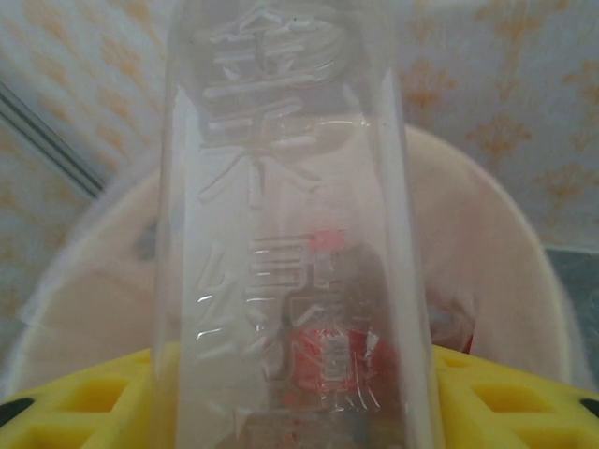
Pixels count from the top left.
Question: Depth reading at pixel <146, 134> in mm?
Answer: 560 millimetres

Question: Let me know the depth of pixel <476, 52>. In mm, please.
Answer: 308 millimetres

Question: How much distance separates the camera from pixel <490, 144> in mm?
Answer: 377 millimetres

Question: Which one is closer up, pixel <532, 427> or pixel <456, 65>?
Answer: pixel <532, 427>

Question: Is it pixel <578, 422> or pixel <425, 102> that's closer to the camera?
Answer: pixel <578, 422>

